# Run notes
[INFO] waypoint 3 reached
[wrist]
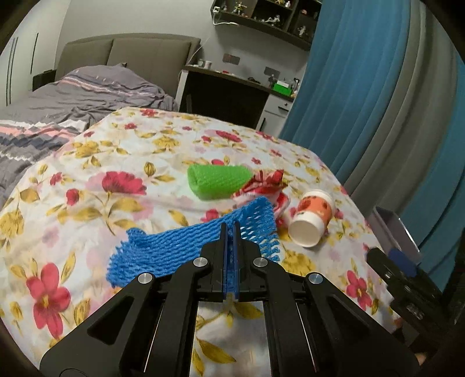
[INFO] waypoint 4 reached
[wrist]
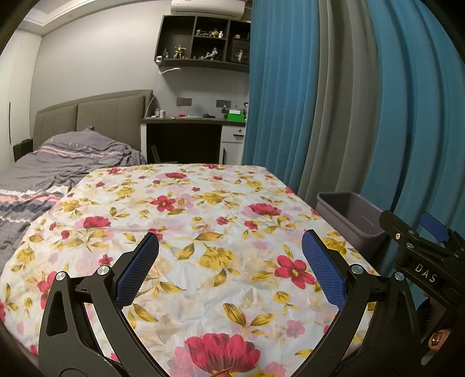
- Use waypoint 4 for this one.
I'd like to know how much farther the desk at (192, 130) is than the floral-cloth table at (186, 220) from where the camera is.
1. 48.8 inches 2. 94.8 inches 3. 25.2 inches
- 1
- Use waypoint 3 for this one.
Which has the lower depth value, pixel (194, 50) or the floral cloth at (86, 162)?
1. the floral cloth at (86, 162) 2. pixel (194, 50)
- 1
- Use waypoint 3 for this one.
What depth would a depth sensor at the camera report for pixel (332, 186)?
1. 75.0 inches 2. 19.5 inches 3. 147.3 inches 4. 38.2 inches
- 2
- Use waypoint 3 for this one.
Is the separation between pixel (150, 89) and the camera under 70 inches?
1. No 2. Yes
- 2
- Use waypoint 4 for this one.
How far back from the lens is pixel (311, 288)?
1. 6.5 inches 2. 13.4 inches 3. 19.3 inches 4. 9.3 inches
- 4
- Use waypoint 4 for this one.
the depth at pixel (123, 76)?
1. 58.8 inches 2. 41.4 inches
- 1
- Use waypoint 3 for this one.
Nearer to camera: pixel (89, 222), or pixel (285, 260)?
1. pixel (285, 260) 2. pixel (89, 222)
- 2
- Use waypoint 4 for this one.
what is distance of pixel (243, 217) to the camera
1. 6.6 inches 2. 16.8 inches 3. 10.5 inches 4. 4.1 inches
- 2
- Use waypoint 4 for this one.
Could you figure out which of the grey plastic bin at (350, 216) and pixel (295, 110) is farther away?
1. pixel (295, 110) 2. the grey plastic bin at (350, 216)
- 1
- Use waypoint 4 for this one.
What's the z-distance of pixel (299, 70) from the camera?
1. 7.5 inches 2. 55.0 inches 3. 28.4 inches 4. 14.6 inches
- 3
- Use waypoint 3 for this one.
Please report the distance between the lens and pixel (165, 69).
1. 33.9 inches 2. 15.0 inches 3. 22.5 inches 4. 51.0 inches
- 4
